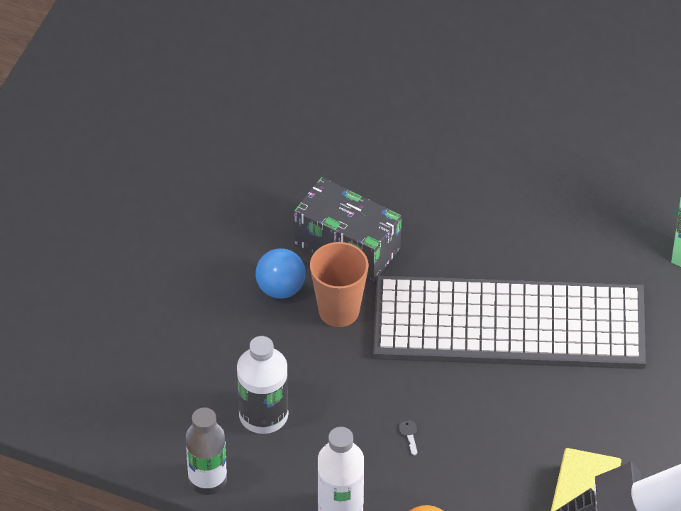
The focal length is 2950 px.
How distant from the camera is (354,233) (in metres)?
3.929

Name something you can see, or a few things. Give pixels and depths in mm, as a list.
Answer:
- bottle [262,387]: 3736 mm
- keyboard [509,321]: 3912 mm

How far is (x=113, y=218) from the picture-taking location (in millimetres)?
4036

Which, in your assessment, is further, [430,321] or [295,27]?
[295,27]

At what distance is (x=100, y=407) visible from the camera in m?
3.842

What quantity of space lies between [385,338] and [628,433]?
34.3cm

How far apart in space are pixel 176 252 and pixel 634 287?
24.40 inches

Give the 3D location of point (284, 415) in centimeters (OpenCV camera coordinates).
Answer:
(-7.3, 20.7, 381.1)

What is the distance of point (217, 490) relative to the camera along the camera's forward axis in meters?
3.759

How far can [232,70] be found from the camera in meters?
4.202

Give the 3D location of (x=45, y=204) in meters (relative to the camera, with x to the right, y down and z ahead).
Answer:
(-0.406, -0.070, 4.050)

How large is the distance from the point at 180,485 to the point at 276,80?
696mm

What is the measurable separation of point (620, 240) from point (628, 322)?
15.2 cm

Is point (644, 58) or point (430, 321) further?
point (644, 58)

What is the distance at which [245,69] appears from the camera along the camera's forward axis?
4.204m

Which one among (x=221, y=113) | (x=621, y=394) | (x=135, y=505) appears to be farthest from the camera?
(x=135, y=505)

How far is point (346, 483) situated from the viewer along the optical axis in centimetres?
364.9

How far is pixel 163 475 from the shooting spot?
377.8cm
